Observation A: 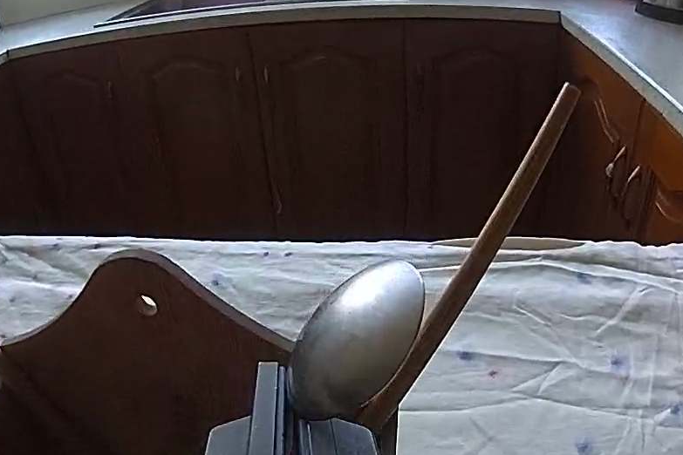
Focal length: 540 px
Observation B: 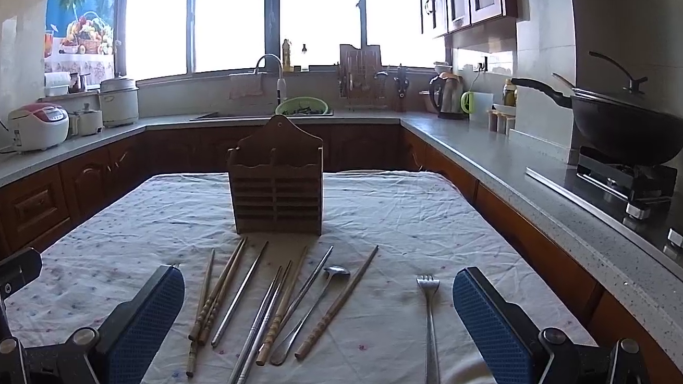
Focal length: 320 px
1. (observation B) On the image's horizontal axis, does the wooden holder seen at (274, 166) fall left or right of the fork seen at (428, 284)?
Left.
